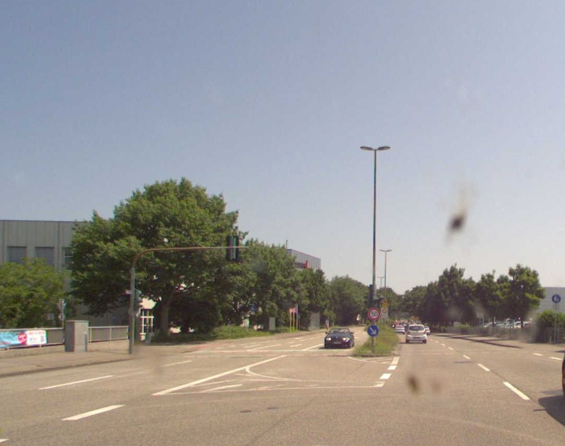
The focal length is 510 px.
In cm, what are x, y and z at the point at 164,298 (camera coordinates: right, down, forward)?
(-1060, 735, 5269)

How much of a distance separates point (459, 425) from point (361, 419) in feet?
5.36

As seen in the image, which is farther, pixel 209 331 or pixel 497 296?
pixel 209 331

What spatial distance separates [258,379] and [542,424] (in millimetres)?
9542

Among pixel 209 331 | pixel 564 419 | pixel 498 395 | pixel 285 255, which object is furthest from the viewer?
pixel 285 255

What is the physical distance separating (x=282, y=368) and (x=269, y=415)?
385 inches

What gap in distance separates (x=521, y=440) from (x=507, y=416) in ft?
5.18

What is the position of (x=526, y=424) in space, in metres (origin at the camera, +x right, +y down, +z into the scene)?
(3.37, 2.74, 6.23)

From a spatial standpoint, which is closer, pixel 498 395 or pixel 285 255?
pixel 498 395

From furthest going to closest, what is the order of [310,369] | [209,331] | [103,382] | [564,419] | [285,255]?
[285,255]
[209,331]
[310,369]
[103,382]
[564,419]

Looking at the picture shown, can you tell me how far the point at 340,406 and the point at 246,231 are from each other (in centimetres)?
5061

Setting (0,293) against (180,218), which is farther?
(0,293)

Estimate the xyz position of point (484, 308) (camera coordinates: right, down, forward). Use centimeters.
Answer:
(2180, 868, 5153)

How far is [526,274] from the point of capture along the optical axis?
39.4 meters

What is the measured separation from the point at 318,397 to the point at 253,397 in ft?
4.96

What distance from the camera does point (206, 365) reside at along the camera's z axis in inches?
797

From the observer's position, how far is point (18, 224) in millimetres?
66971

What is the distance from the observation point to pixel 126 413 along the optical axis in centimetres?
940

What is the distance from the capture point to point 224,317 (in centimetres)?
6586

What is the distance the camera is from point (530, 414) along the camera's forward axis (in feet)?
22.9

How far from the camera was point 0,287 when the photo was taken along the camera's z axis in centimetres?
5713

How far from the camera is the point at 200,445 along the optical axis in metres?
6.54

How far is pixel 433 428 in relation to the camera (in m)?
6.54
